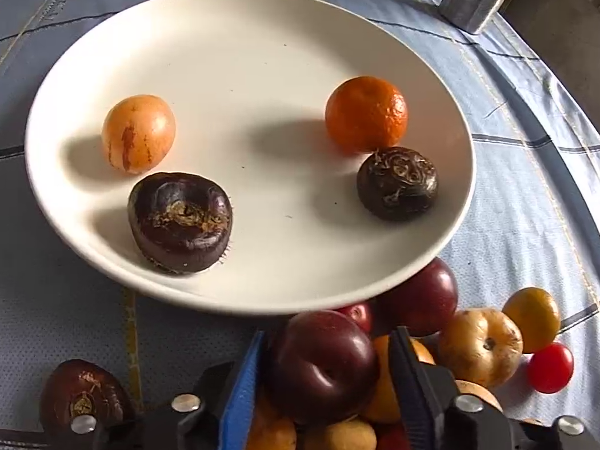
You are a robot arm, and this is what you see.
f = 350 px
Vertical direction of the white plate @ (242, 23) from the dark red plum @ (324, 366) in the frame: up
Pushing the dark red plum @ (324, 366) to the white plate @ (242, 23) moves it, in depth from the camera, farther
